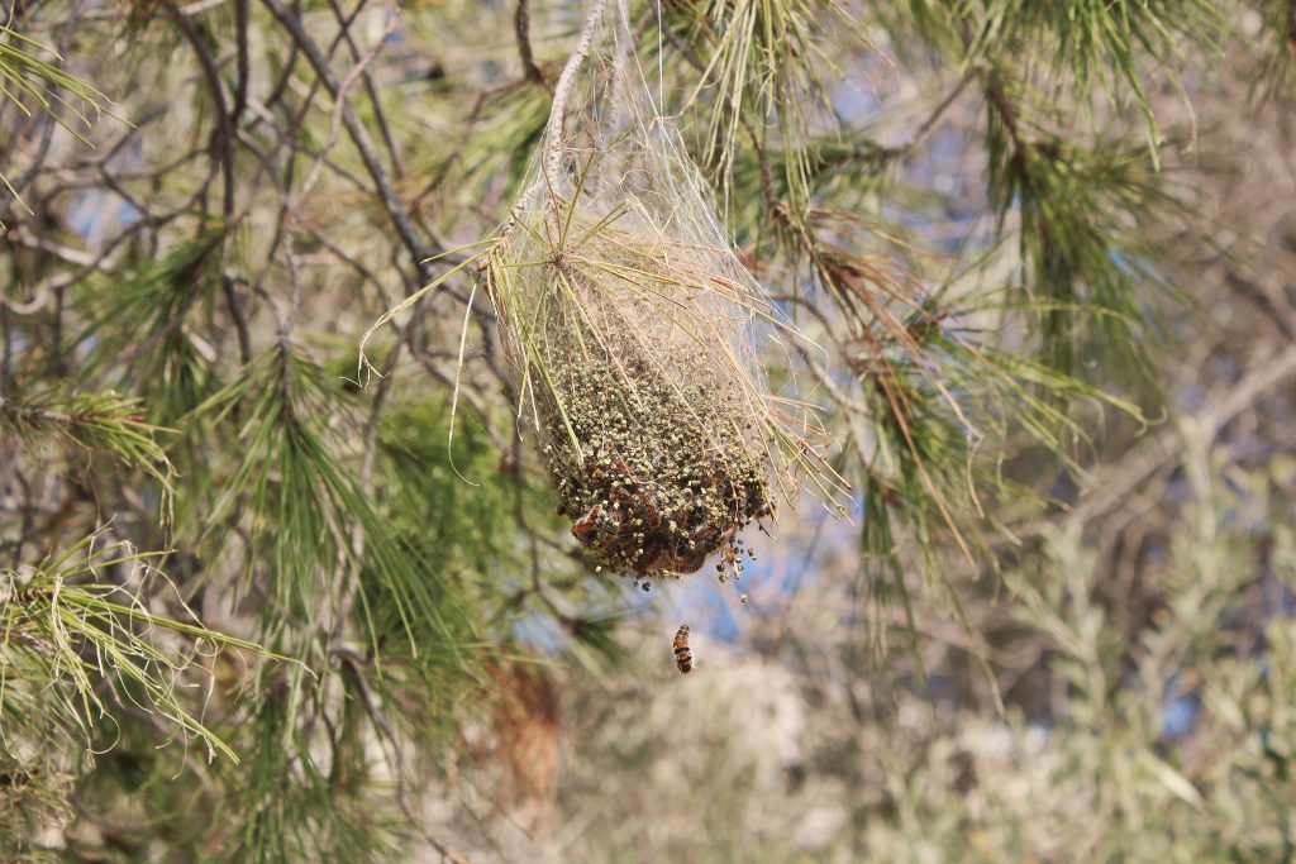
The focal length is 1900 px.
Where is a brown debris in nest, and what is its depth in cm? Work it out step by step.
Location: (652, 461)
Opposite edges: (572, 357), (722, 548)
Apparent size = √((722 − 572)² + (548 − 357)²) = 243 px
Real size ≈ 10.0 cm
Distance from the camera = focal length × real size / apparent size = 1900 × 10.0 / 243 = 78.2 cm
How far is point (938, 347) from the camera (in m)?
1.000
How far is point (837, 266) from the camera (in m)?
0.973
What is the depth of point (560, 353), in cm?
78.5
